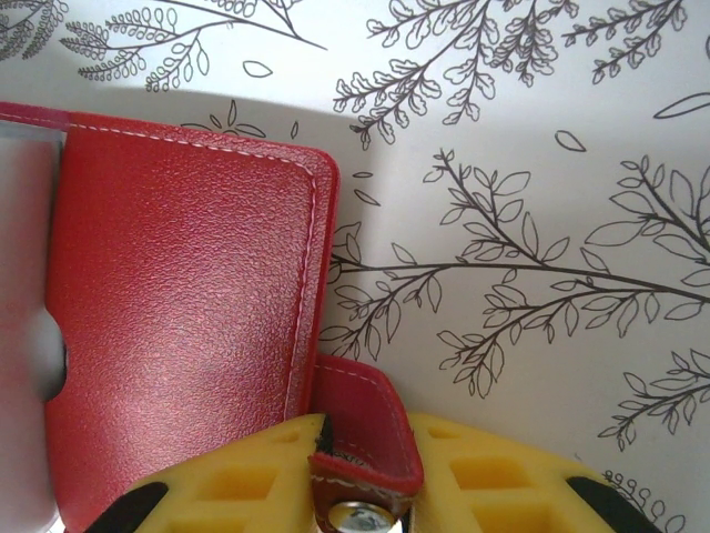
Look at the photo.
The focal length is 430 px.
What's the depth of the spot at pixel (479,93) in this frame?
77 mm or so.
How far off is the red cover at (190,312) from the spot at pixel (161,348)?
~11 mm
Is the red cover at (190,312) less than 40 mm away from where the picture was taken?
no
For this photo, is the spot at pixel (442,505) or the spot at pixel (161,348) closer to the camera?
It looks like the spot at pixel (442,505) is nearer.
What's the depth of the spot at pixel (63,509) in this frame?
About 104 mm.
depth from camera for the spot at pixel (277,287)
Approximately 82 mm.
